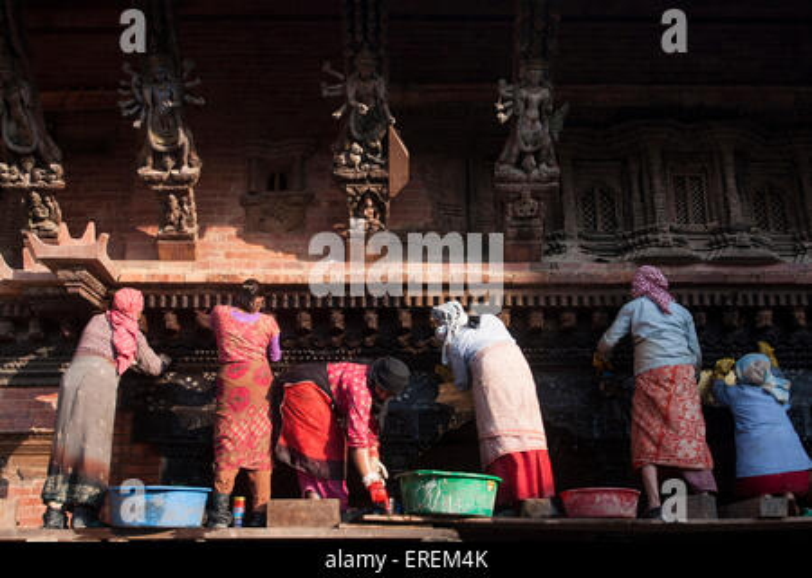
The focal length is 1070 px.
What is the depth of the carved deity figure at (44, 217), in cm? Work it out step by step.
Edges: (44, 190), (44, 238)
Real size ≈ 36.2 cm
Size in pixels = 238 - 190 = 48 px
Depth = focal length * real size / size in pixels = 1070 * 36.2 / 48 = 807.0 cm
